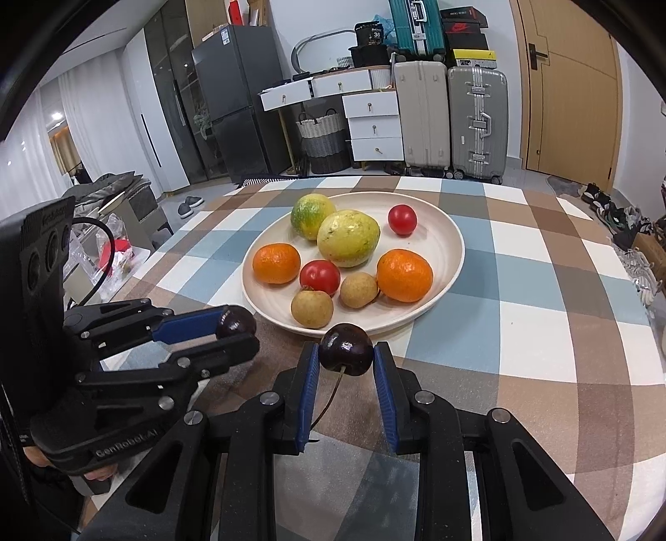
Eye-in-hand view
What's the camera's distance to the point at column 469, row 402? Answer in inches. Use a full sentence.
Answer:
The point at column 469, row 402 sits 4.7 in from the camera.
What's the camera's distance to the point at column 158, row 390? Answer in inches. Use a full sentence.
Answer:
The point at column 158, row 390 sits 3.4 in from the camera.
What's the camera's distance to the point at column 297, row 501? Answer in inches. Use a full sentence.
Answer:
The point at column 297, row 501 sits 3.8 in from the camera.
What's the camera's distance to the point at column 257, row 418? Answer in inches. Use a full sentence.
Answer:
The point at column 257, row 418 sits 2.6 in from the camera.
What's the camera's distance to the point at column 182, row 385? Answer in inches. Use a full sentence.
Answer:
The point at column 182, row 385 sits 3.8 in from the camera.
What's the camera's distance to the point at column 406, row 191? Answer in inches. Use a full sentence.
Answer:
The point at column 406, row 191 sits 12.2 in from the camera.
